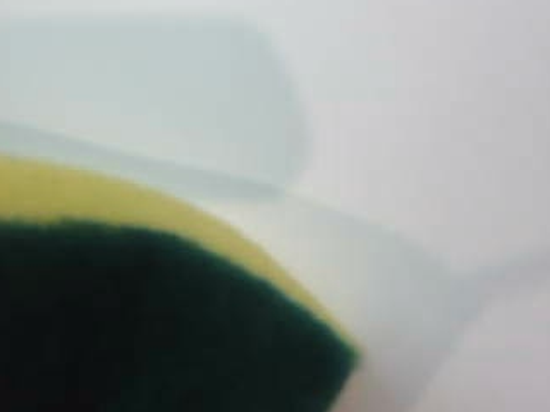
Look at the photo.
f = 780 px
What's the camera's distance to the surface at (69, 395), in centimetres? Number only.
8.4
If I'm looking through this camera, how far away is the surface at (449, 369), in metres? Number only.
0.098
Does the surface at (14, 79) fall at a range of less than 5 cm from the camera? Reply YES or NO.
NO.
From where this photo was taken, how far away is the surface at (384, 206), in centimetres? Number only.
10.0
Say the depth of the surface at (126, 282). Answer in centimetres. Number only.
8.4
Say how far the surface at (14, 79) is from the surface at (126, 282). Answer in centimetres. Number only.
4.2
